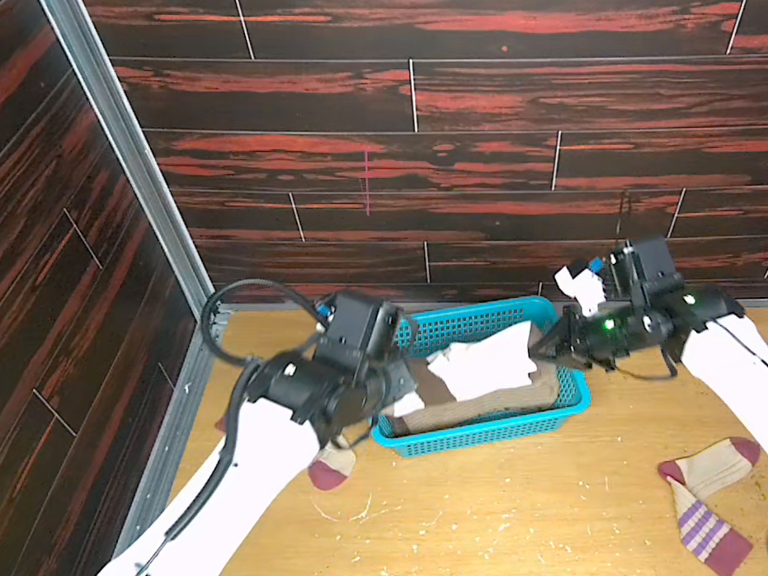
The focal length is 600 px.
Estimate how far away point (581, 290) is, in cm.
78.0
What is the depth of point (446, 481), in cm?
98.3
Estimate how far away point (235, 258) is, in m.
1.159
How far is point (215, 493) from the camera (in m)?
0.459
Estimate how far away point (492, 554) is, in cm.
90.7
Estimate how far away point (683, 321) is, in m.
0.604
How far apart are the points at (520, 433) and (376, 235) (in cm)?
44.5
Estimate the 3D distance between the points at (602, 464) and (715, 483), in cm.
18.0
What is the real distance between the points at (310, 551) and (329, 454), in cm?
16.4
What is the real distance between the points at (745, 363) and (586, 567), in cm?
45.7
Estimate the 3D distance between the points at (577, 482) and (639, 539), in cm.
12.7
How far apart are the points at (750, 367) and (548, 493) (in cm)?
47.3
